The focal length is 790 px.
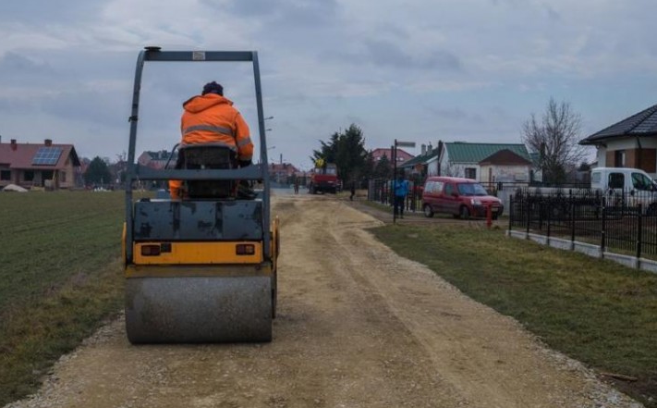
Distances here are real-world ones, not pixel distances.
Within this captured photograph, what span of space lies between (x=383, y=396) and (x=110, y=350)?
3157 millimetres

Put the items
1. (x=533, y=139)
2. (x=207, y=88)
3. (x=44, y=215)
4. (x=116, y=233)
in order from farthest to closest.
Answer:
(x=533, y=139) > (x=44, y=215) > (x=116, y=233) > (x=207, y=88)

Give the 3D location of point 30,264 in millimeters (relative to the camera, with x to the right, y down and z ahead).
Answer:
(-6741, 1361, 17906)

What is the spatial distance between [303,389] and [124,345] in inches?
102

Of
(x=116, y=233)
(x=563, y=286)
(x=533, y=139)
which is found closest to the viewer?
(x=563, y=286)

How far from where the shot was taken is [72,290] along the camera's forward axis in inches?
481

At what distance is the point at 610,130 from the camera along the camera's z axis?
4082 cm

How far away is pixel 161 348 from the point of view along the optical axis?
8.11 m

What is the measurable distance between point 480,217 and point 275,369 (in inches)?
979

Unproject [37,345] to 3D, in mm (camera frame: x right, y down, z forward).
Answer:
(-3048, 1480, 8278)

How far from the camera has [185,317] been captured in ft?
26.2

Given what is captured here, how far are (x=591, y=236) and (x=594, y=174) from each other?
15040 mm

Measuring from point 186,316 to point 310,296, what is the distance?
4.09 meters

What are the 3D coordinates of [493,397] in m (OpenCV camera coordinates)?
(1.36, 1.59, 6.55)

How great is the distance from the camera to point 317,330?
9.20 metres

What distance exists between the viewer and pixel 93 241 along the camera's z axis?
23.9 meters

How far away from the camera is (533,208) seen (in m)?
21.0

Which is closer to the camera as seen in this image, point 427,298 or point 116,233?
point 427,298

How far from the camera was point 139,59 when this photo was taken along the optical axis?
8601 mm

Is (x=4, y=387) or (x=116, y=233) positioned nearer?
(x=4, y=387)

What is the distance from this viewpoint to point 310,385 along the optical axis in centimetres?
679

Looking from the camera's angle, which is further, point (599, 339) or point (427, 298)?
point (427, 298)

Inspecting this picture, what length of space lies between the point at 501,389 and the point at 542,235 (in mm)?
13760
